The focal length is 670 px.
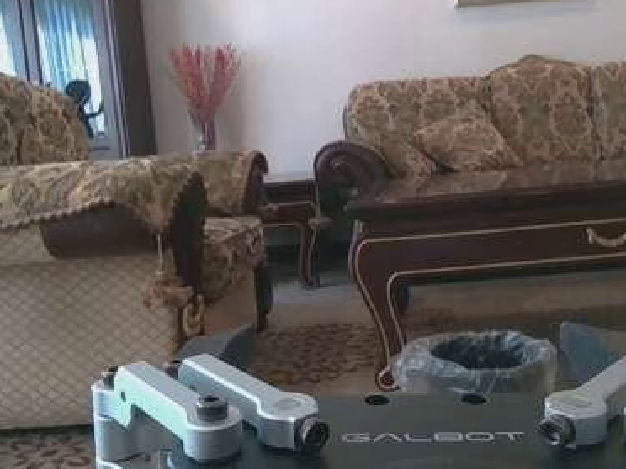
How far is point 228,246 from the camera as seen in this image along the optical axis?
6.292 feet

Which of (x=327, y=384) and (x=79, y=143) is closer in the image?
(x=327, y=384)

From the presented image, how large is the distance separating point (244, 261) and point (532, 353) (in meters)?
1.034

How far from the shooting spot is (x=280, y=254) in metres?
3.780

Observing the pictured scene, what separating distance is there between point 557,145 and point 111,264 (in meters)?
2.556

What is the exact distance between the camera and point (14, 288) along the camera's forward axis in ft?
5.458

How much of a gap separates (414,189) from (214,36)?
2.321m

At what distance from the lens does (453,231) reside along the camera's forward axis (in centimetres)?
174.4

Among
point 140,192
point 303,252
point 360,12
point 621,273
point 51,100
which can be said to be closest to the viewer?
point 140,192

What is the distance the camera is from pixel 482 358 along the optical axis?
1.352 m

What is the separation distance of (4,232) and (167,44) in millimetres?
2686

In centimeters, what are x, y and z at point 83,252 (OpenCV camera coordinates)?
(-51.2, 3.9, 155.3)

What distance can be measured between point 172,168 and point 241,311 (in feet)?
2.765

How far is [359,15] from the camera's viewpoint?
378.6cm

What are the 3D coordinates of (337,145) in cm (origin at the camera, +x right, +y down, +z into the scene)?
(11.2, -39.7, 294.5)

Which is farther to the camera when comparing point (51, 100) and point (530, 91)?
point (530, 91)

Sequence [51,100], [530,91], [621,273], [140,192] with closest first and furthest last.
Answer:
[140,192] < [51,100] < [621,273] < [530,91]

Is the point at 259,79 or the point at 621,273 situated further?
the point at 259,79

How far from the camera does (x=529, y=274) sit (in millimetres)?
2878

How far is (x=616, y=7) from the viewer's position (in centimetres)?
357.6

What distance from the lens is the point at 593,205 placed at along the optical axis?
1677mm

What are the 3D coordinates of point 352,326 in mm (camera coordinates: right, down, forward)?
(150, 338, 2471)

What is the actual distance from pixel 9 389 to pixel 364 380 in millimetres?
909
